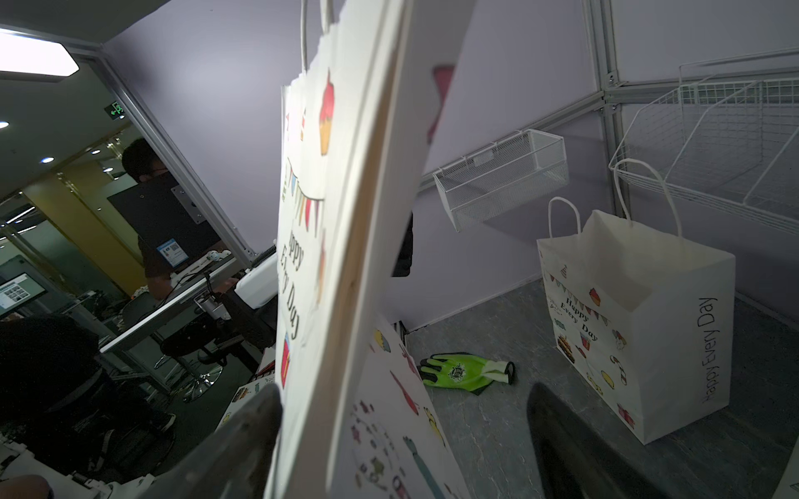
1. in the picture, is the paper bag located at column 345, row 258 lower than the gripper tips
No.
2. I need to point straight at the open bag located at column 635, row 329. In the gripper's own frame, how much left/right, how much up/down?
You'd move 28.4 centimetres to the right and 15.4 centimetres down.
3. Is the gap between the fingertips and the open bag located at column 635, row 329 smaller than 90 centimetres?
yes
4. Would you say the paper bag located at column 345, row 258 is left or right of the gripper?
Pretty sure it's left.
